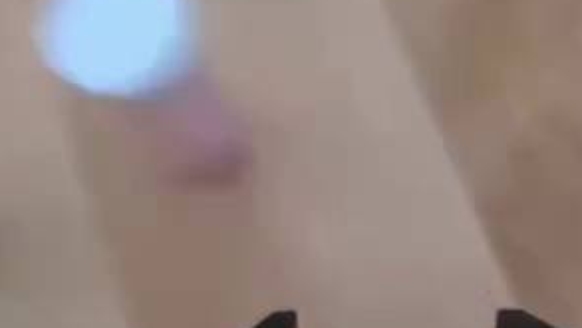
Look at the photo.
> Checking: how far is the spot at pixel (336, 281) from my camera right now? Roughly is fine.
6 in
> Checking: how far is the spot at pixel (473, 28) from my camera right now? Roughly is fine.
7 in
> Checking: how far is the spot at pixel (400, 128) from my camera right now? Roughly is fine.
7 in
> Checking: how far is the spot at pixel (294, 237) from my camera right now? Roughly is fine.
6 in
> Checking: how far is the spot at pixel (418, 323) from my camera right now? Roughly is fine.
6 in
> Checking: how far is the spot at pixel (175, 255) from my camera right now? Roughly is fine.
7 in
